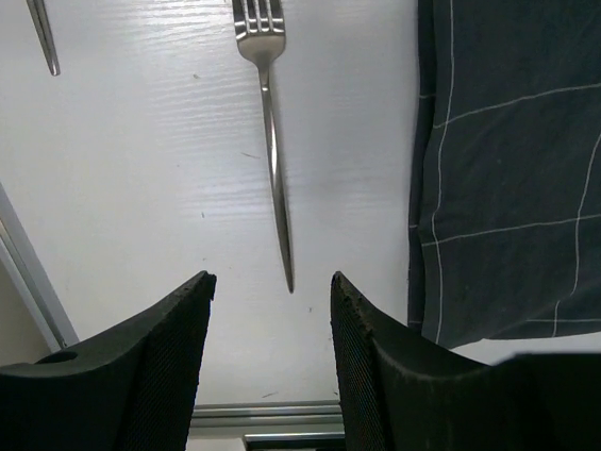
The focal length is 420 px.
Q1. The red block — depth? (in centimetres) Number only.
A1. Red block not visible

